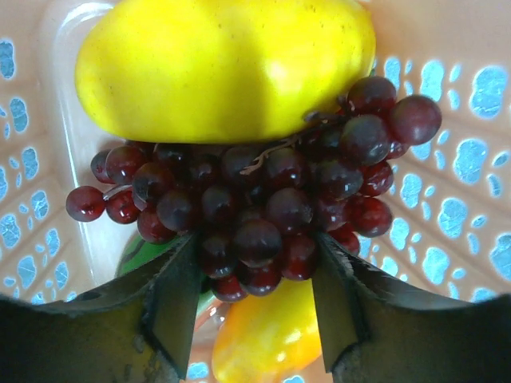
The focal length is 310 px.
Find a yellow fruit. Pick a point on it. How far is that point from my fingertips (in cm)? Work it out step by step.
Where the fingertips would meet: at (255, 231), depth ≈ 14.9 cm
Yellow fruit: at (172, 71), depth ≈ 10.6 cm
Ahead = object depth − fingertip depth = 10.6 − 14.9 = -4.3 cm
Right of the fingertips ≈ -2.7 cm
Down from the fingertips ≈ -6.0 cm
Straight-line distance = √(ahead² + right² + down²) = √((-4.3)² + (-2.7)² + (-6.0)²) = 7.9 cm
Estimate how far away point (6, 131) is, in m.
0.124
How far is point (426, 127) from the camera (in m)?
0.106
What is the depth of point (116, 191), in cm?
14.6
